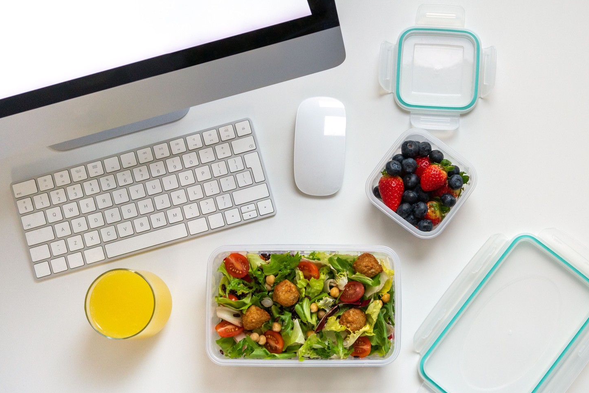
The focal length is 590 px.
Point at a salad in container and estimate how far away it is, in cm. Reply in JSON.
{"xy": [302, 306], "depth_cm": 63.8}
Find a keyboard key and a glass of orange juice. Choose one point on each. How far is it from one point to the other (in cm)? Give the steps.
Keyboard key: at (146, 240), depth ≈ 66.2 cm
Glass of orange juice: at (127, 303), depth ≈ 64.1 cm
Offset in the image plane ≈ 6.9 cm
Depth offset = 66.2 - 64.1 = 2.1 cm
Straight-line distance = √(offset in the image plane² + depth offset²) = √(6.9² + 2.1²) = 7.2 cm
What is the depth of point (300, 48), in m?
0.49
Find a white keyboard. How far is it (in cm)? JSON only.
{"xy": [143, 199], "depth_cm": 65.9}
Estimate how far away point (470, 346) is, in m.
0.69
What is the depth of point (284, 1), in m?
0.47
